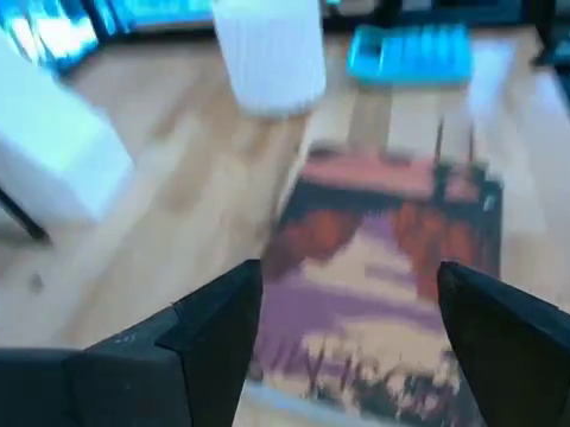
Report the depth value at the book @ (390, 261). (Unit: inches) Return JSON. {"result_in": 11.6}
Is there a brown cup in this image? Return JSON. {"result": false}
